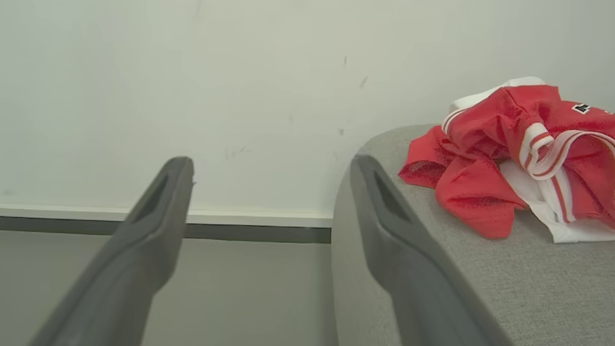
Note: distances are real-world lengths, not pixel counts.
Going straight from pixel (587, 208) to pixel (42, 109) covers 0.818 metres.
From the viewpoint of this photo, pixel (545, 175) is 0.326 metres away.
Along the depth axis, pixel (15, 169) lies beyond pixel (213, 3) by 0.149 metres.
Pixel (42, 109) is at a depth of 0.695 metres.
In this image, the depth of pixel (10, 324) is roughly 0.647 metres.
In this image, the depth of pixel (587, 208) is roughly 0.310 metres.
The distance from pixel (545, 175) to pixel (17, 23) is 0.783 metres.
Pixel (10, 324) and pixel (15, 169) are 0.301 metres apart.
